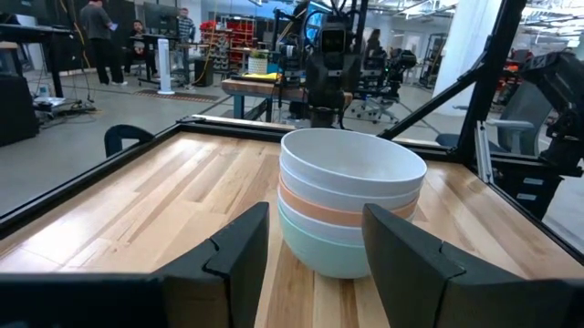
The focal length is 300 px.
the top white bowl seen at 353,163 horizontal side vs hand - right
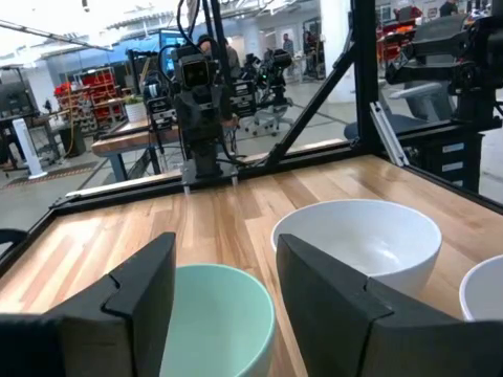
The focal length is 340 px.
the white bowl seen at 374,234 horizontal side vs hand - right
